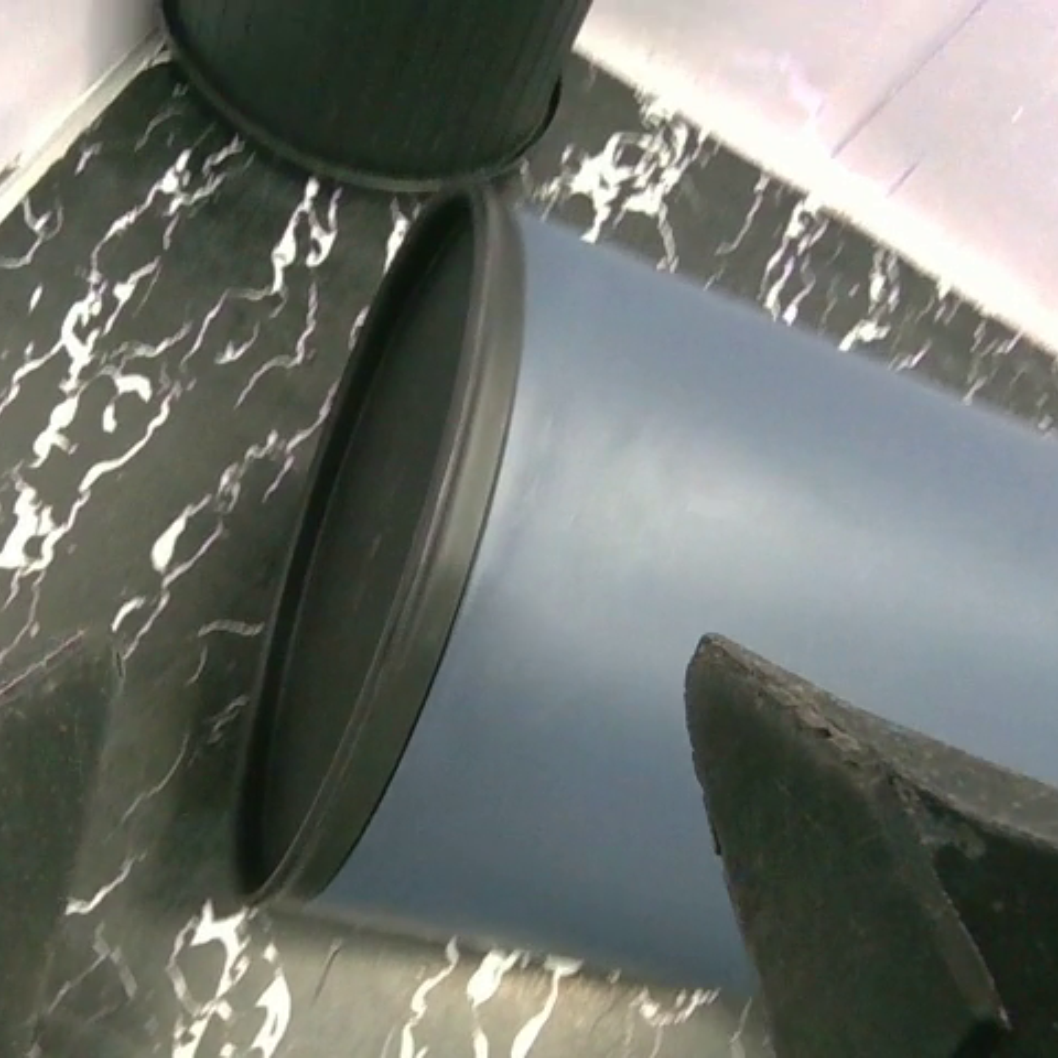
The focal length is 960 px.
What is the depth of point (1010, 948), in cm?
7.5
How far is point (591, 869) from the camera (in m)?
0.239
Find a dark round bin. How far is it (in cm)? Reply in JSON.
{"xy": [624, 474], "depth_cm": 22.0}
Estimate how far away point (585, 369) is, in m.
0.224
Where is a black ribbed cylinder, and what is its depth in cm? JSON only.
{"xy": [391, 93], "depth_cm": 46.0}
